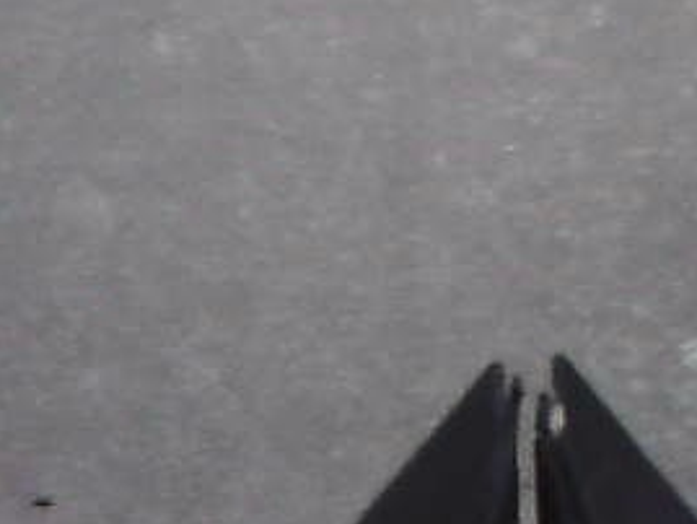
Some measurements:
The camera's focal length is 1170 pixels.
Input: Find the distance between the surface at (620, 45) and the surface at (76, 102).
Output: Approx. 18.7 cm.
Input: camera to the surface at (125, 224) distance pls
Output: Approx. 34.0 cm.
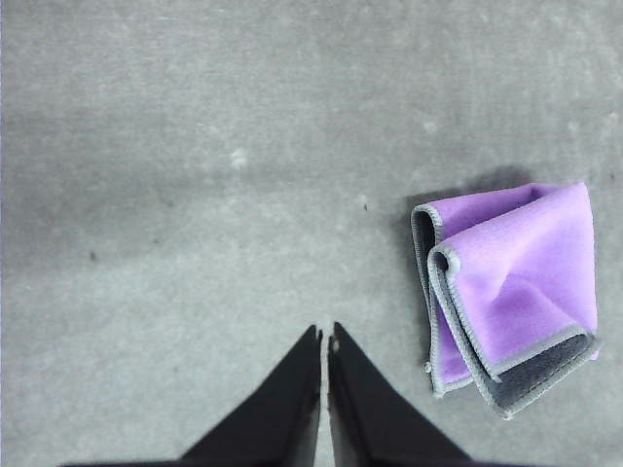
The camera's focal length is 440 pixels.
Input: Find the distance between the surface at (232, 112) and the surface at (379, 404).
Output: Approx. 19.5 cm.
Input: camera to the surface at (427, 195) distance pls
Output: Approx. 28.7 cm.
